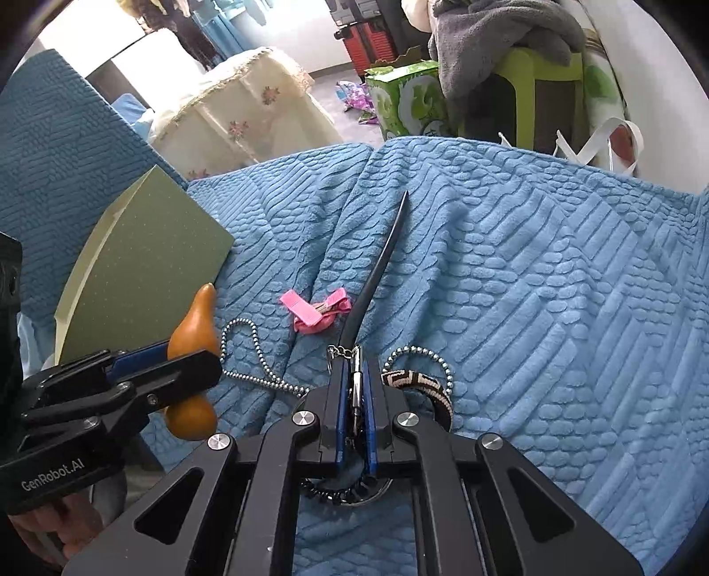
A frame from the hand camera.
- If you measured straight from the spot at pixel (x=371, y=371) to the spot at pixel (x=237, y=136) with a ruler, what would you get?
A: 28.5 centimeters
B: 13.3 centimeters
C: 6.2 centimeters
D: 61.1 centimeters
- D
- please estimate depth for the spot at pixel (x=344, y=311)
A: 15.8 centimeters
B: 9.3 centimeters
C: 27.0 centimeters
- A
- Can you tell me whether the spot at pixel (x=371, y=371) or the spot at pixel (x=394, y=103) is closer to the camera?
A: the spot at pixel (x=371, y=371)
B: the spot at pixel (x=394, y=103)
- A
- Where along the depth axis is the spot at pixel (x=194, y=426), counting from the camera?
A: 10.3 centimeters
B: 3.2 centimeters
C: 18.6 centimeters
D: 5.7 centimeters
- A
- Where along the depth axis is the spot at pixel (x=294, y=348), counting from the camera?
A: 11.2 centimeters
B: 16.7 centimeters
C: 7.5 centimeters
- B
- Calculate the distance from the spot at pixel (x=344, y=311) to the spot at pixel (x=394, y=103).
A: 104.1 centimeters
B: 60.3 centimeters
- B
